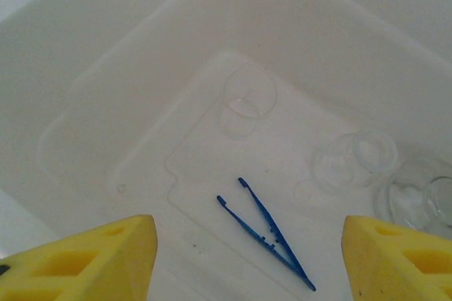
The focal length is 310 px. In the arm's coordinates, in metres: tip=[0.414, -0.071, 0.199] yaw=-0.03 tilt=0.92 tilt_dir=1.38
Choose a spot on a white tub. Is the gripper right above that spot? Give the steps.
White tub: at (94, 21)
Spot straight below the gripper: (203, 252)
Gap right in the image ≈ -0.073 m
Gap up in the image ≈ 0.109 m
Image right, in the arm's axes = (cos(yaw), sin(yaw)) = (cos(-0.03), sin(-0.03)) = (1.000, -0.030)
Image up, in the arm's axes = (-sin(yaw), cos(yaw)) = (0.030, 1.000)
Move = gap right · image right + gap up · image up = -0.073 · (1.000, -0.030) + 0.109 · (0.030, 1.000) = (-0.070, 0.111) m
New position = tip + move = (0.414, -0.071) + (-0.070, 0.111) = (0.344, 0.040) m
Distance to move = √((-0.070)² + 0.111²) = 0.131 m
Lined up (within 0.02 m)? 0.131 ≥ 0.02, so no
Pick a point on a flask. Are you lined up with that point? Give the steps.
Flask: at (440, 199)
Spot straight below the gripper: (203, 252)
Gap right in the image ≈ 0.174 m
Gap up in the image ≈ 0.034 m
Image right, in the arm's axes = (cos(yaw), sin(yaw)) = (cos(-0.03), sin(-0.03)) = (1.000, -0.030)
Image up, in the arm's axes = (-sin(yaw), cos(yaw)) = (0.030, 1.000)
Move = gap right · image right + gap up · image up = 0.174 · (1.000, -0.030) + 0.034 · (0.030, 1.000) = (0.175, 0.029) m
New position = tip + move = (0.414, -0.071) + (0.175, 0.029) = (0.589, -0.042) m
Distance to move = √(0.175² + 0.029²) = 0.177 m
Lined up (within 0.02 m)? 0.177 ≥ 0.02, so no
